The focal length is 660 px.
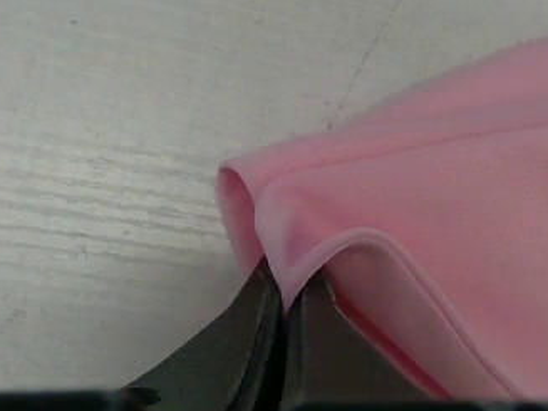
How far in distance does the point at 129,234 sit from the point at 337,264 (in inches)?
2.00

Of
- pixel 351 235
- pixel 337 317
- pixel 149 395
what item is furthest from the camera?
pixel 351 235

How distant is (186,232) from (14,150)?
0.045 m

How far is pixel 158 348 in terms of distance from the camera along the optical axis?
16.0 centimetres

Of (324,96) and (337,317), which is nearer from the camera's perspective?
(337,317)

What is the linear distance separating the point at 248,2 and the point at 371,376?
0.120 metres

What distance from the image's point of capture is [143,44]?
0.168 m

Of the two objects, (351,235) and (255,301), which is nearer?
(255,301)

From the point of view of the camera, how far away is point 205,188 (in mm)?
166

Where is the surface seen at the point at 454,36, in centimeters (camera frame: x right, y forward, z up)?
(5.1, 18.0, 4.7)

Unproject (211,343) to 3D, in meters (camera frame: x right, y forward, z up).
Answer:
(-0.009, 0.095, -0.020)

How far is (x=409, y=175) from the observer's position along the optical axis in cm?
17.0

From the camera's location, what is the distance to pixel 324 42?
6.88 inches

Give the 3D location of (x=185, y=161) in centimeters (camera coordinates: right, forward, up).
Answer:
(-2.2, 16.6, 1.1)

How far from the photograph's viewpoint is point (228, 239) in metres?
0.165

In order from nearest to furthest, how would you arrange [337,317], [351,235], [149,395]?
1. [149,395]
2. [337,317]
3. [351,235]

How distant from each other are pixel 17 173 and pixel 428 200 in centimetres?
10.1

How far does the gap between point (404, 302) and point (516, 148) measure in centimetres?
5.3

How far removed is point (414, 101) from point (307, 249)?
5.6 centimetres

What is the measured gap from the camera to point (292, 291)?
119 mm

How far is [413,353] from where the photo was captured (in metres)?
0.165

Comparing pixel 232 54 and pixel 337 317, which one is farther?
pixel 232 54

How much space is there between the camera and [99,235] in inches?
6.34
